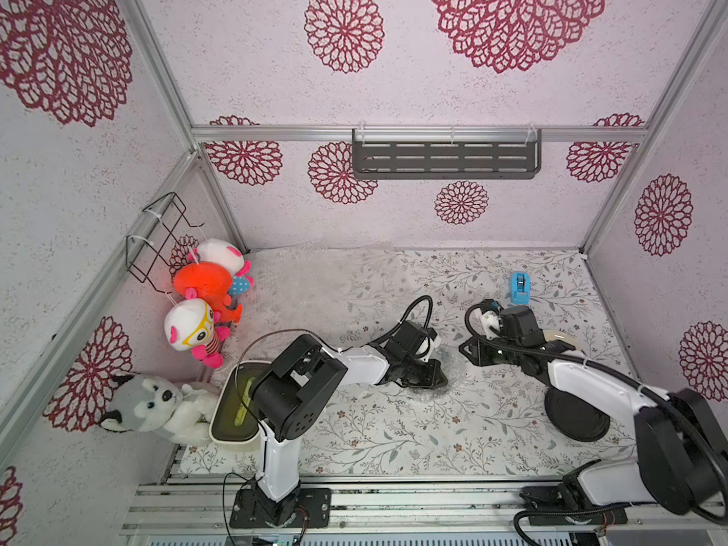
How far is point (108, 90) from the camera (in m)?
0.698
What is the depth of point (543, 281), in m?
1.160
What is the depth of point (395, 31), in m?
0.786
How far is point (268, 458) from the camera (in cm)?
57.2
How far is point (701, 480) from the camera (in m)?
0.436
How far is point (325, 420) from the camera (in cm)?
87.3
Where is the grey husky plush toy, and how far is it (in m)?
(182, 414), 0.772 m
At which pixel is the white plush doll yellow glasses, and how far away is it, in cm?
(189, 324), 81.4 cm
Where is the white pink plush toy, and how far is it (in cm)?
(223, 253), 96.1 cm
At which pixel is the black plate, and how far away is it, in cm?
(572, 425), 84.2 cm
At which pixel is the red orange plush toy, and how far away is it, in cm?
(207, 282), 89.8 cm
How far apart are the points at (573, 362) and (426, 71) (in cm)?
71.3
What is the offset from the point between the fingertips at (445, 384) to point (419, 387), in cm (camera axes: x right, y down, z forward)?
-7.0, -1.4, -7.7
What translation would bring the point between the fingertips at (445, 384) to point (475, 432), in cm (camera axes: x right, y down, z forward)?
6.4, 9.7, -6.0
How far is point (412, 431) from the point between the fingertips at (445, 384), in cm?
14.2
